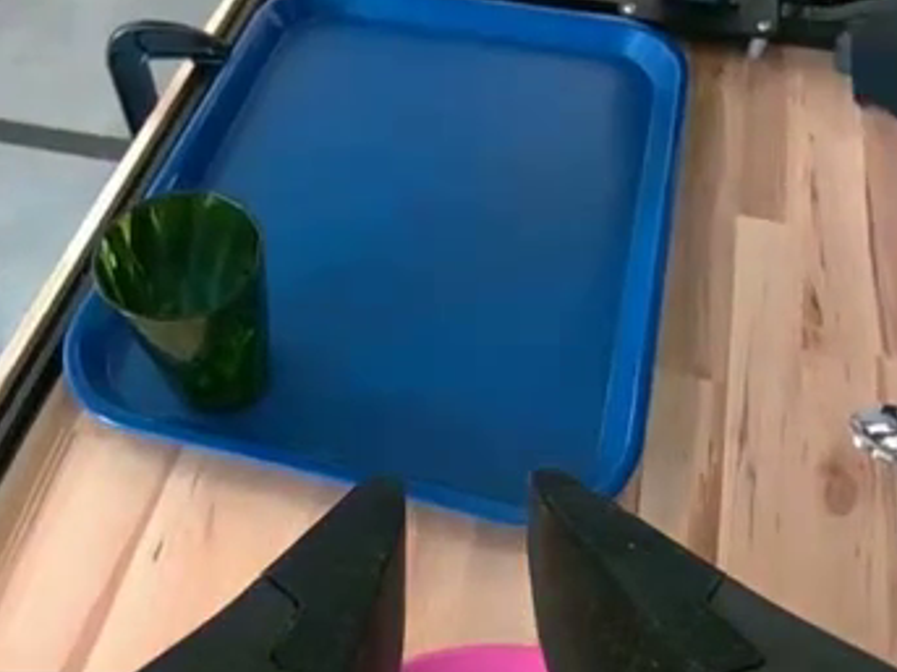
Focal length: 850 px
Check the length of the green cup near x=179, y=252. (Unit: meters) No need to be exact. Roughly 0.12 meters at its longest.
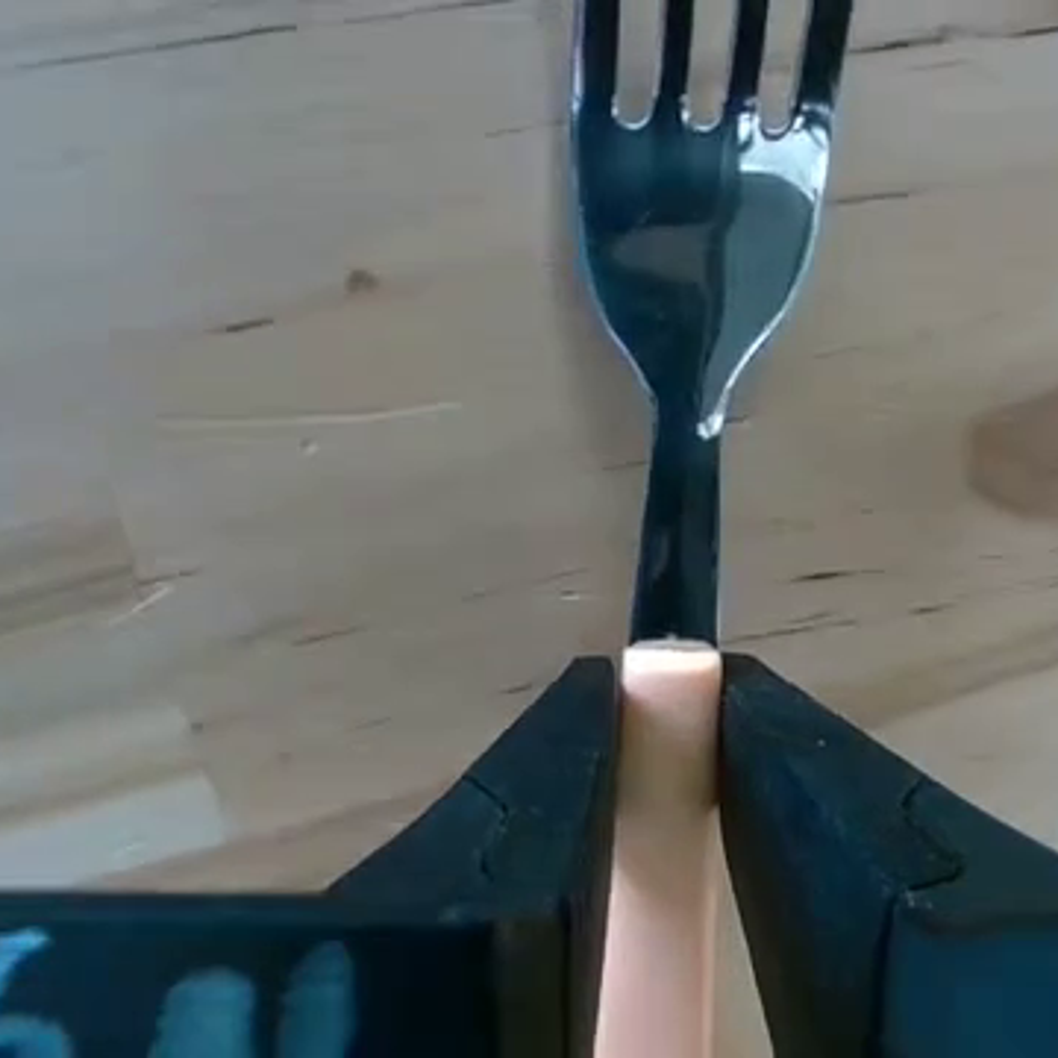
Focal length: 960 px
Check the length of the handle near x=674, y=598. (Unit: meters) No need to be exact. Roughly 0.02 meters at its longest.
